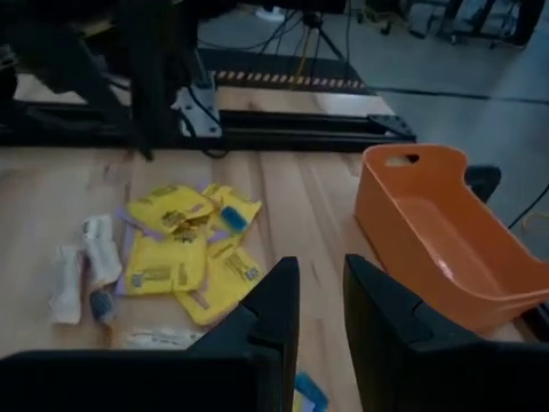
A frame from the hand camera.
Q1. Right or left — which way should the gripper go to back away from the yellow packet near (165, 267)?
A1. right

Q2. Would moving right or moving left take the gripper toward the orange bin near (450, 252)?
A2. right

